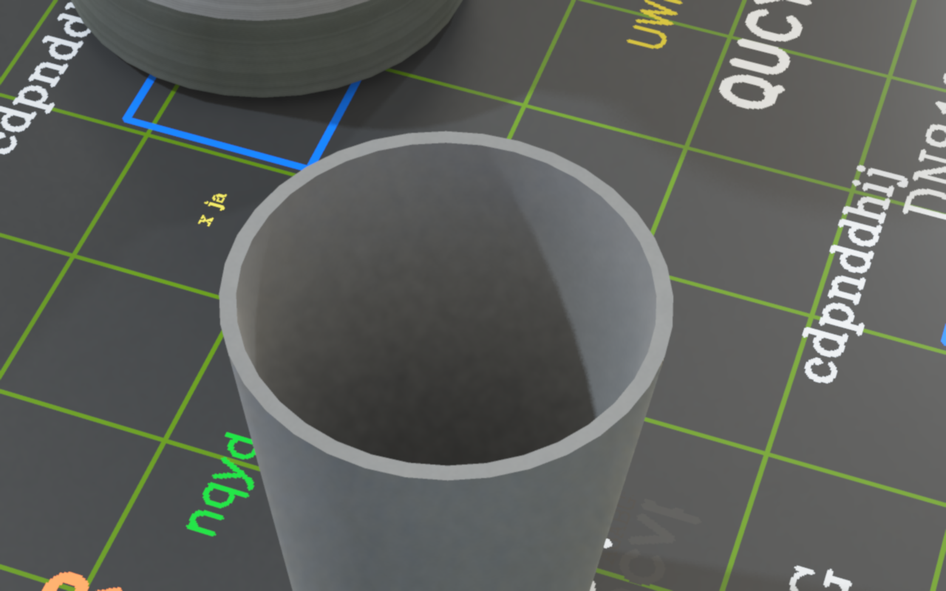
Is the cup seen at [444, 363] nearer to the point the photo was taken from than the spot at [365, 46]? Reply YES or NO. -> YES
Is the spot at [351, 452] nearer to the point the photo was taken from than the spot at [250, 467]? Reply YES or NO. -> YES
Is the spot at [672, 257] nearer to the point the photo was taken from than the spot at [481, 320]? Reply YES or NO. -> NO
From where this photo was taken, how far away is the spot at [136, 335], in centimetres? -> 54.9
